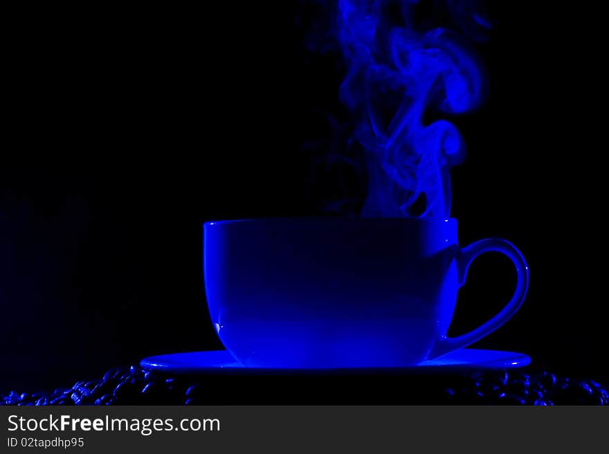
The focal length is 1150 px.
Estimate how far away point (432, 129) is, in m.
0.581
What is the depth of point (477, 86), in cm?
59.6
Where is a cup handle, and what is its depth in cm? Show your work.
Pixel: (505, 311)
Endpoints: (444, 354), (509, 242)
Size in pixels = sqrt((509 - 444)**2 + (354 - 242)**2) = 129 px
True size ~ 5.1 cm
Depth = focal length * true size / size in pixels = 1150 * 5.1 / 129 = 45.5 cm
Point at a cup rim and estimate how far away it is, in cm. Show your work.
Pixel: (327, 220)
Endpoints: (203, 224), (456, 218)
Size in pixels = sqrt((456 - 203)**2 + (224 - 218)**2) = 253 px
True size ~ 9.8 cm
Depth = focal length * true size / size in pixels = 1150 * 9.8 / 253 = 44.5 cm
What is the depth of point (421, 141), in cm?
57.7
